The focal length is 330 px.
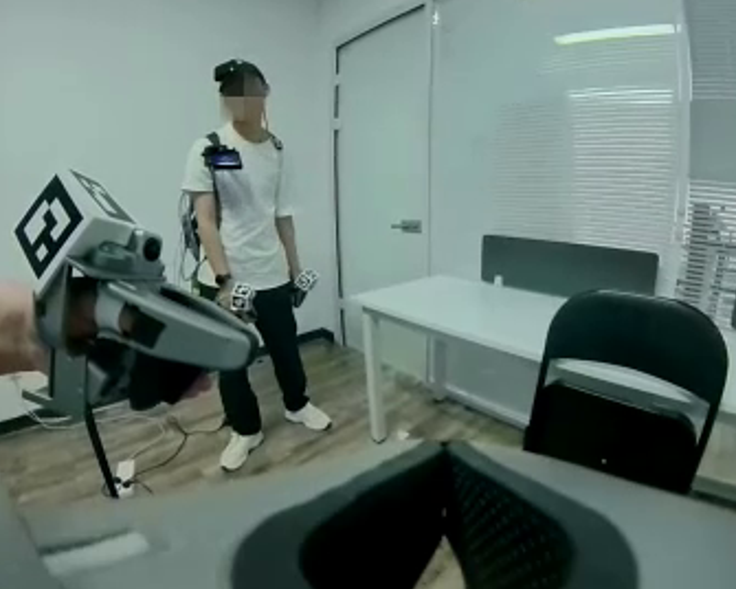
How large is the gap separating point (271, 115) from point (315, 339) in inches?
70.00

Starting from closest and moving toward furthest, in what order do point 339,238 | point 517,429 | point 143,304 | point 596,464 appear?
point 143,304
point 596,464
point 517,429
point 339,238

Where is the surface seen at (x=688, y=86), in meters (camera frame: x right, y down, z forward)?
(1.104, -0.757, 0.699)

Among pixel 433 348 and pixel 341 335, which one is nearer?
pixel 433 348

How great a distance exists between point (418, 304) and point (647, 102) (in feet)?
3.983

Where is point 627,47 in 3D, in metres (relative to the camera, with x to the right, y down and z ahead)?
(0.953, -0.978, 0.831)

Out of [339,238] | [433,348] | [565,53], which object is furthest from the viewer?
[339,238]

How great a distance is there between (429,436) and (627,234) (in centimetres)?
132.9

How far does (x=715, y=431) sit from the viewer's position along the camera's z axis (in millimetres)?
836

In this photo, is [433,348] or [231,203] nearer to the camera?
[231,203]

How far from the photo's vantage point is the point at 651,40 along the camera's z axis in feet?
2.463

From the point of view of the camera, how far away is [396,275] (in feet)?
6.939

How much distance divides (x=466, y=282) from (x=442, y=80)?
1.106 meters

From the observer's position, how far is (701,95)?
67.0cm

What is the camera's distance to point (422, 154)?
173.6cm

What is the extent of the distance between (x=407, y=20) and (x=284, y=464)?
2.547 meters

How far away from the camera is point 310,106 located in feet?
7.912

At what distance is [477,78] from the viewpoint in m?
1.385

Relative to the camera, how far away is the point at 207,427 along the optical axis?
1.785 meters

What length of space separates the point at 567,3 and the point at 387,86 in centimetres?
118.4

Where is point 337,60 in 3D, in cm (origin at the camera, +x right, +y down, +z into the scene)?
(-30.7, -176.9, 223.8)

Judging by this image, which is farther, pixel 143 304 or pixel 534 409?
pixel 534 409

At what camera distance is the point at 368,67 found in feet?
6.591
